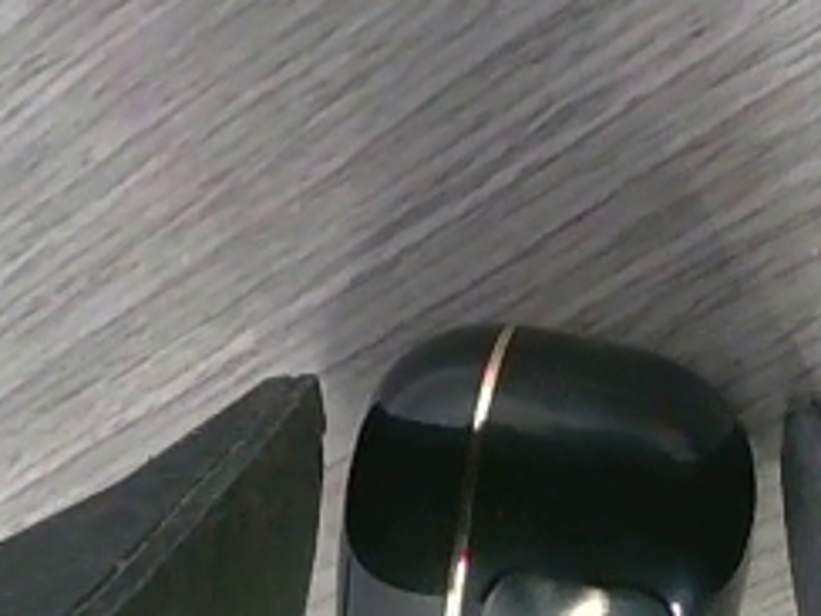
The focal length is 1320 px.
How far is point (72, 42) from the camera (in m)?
0.150
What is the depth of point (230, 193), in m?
0.153
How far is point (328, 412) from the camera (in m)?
0.160
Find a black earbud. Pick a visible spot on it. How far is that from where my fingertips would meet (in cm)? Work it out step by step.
Where the fingertips would meet: at (548, 437), depth: about 14.9 cm
Black earbud: at (550, 496), depth: about 13.5 cm
Forward = object depth - fingertip depth = 13.5 - 14.9 = -1.4 cm
Right of the fingertips: about 0.0 cm
Down from the fingertips: about 0.4 cm
Total distance = sqrt(forward^2 + right^2 + down^2) = sqrt((-1.4)^2 + 0.0^2 + 0.4^2) = 1.5 cm
